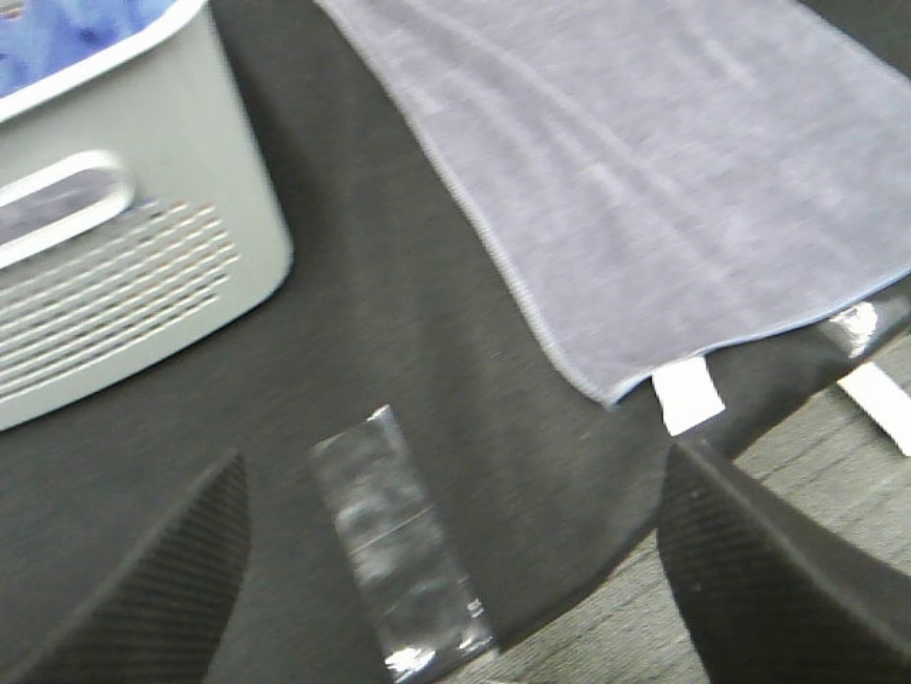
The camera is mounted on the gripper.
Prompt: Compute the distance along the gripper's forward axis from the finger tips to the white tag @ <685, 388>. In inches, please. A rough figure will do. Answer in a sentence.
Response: The white tag @ <685, 388> lies ahead of the gripper tips, along the gripper axis, by 9in.

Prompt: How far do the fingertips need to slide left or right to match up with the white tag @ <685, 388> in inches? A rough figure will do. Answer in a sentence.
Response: Centering the tool tip on the white tag @ <685, 388> calls for a sideways translation of 5in to the right.

